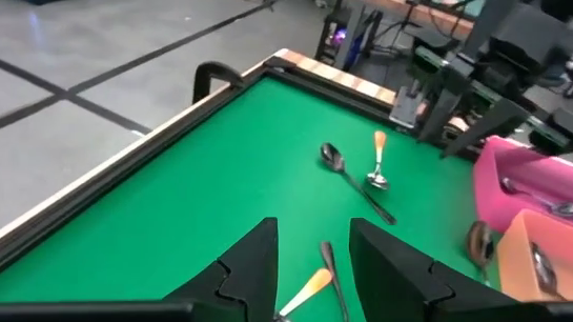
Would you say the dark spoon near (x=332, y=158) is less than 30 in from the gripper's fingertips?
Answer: yes
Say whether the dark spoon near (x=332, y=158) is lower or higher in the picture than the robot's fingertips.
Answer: higher
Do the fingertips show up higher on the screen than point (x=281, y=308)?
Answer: yes
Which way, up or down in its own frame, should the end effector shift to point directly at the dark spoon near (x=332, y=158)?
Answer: down
